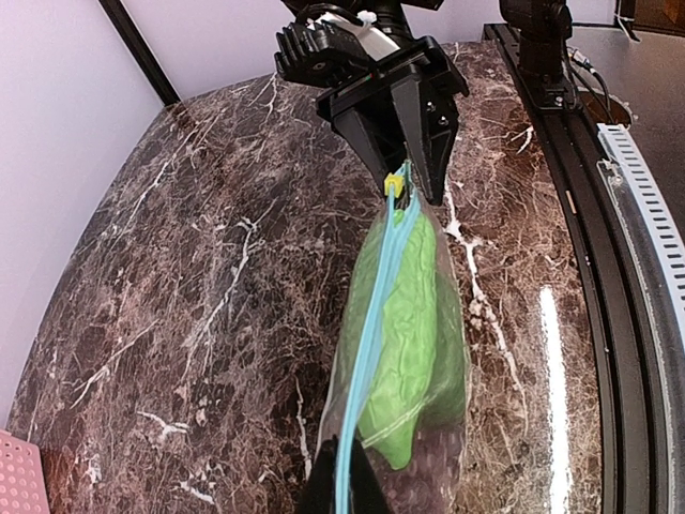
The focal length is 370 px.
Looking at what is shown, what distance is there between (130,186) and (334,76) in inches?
20.41

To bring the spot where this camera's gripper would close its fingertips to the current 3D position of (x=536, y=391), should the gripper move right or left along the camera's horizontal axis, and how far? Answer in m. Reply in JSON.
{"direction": "right", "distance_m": 0.149}

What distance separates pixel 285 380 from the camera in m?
0.297

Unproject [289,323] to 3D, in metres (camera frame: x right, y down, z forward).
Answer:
(-0.040, 0.059, 0.327)

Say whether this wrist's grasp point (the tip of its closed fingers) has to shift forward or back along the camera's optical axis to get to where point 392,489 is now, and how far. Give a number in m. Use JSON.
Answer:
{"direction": "forward", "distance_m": 0.129}

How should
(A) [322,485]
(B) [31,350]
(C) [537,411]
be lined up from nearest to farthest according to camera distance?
(A) [322,485], (C) [537,411], (B) [31,350]

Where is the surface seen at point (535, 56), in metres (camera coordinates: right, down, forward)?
(0.268, -0.268, 0.385)

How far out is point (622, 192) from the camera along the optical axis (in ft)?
0.952

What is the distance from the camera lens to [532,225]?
0.309 m

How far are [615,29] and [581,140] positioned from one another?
1.374 ft

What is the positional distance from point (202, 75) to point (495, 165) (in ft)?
2.346

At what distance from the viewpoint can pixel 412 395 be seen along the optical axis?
127mm

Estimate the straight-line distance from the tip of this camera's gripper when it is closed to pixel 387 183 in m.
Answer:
0.143

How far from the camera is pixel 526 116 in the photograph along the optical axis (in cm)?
39.1

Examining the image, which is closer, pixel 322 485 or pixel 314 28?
pixel 322 485

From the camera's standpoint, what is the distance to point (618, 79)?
0.382 meters

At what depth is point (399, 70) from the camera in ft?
0.704

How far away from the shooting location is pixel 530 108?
0.401 metres

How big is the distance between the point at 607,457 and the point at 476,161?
12.37 inches

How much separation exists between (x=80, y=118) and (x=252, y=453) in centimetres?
67.4

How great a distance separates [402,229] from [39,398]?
0.520 meters

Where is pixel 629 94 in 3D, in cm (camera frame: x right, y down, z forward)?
(41.5, -22.9, 36.0)

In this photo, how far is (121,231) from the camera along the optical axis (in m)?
0.499

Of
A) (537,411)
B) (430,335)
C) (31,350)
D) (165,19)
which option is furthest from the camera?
(165,19)

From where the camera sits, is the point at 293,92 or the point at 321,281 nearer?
the point at 321,281

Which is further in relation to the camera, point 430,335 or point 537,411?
point 537,411

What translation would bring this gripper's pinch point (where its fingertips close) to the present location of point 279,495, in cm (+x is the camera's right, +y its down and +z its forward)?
(-4.4, 12.9, 15.0)
